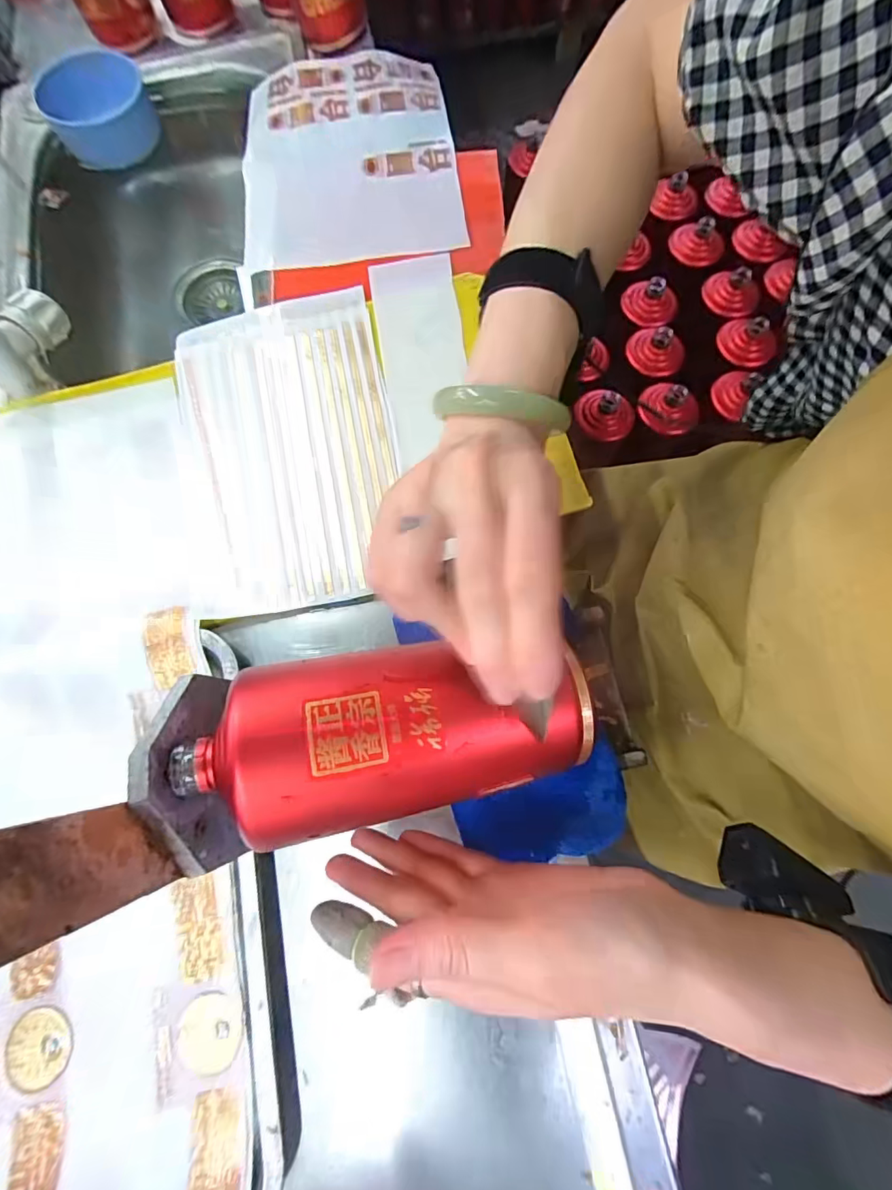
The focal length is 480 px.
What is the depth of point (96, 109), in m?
0.493
